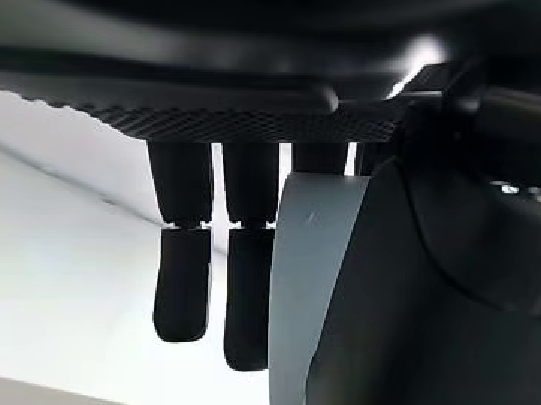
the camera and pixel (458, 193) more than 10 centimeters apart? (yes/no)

no

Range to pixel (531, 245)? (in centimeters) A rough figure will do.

6

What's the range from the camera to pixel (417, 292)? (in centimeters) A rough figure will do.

6

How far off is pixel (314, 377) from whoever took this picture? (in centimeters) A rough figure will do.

9

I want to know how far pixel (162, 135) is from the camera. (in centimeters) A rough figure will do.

10

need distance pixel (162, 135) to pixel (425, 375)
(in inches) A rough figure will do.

3

